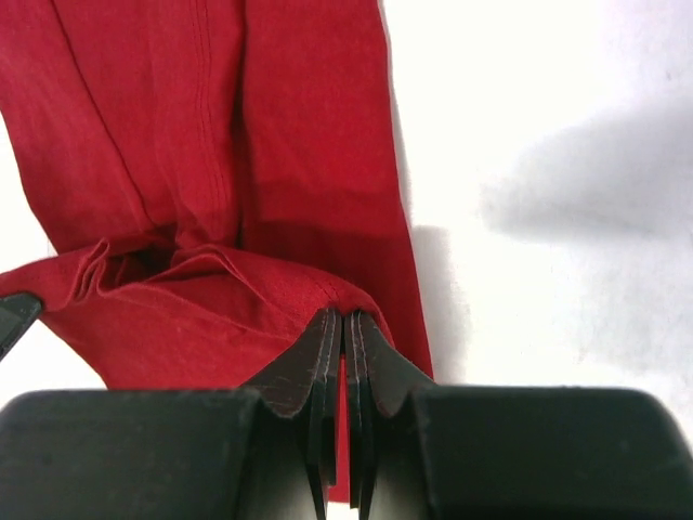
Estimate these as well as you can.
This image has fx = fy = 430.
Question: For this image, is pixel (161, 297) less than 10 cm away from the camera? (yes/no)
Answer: no

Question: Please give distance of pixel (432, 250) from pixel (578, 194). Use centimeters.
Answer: 6.2

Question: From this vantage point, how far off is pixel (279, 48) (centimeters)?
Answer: 17.7

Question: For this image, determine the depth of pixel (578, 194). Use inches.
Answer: 6.3

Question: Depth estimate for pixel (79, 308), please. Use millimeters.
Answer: 253

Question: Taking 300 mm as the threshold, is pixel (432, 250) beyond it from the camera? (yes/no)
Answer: no

